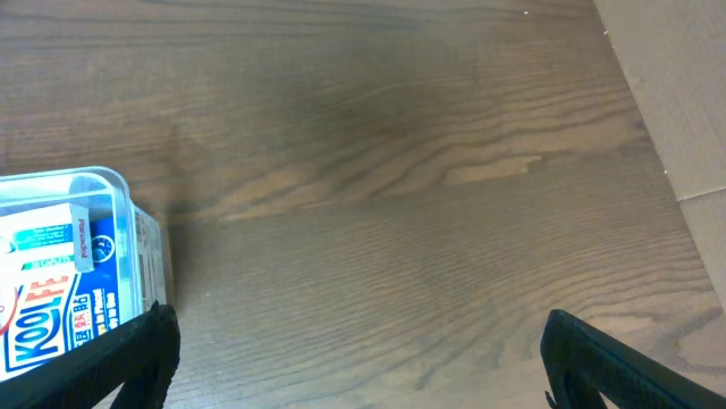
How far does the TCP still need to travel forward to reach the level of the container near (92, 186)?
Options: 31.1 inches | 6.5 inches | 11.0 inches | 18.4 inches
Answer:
6.5 inches
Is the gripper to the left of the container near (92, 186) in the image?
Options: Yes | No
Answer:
No
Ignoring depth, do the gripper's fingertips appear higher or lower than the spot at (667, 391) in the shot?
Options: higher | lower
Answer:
higher
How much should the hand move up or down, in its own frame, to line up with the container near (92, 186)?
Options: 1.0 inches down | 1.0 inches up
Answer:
1.0 inches down
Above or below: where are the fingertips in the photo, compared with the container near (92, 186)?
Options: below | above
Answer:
below
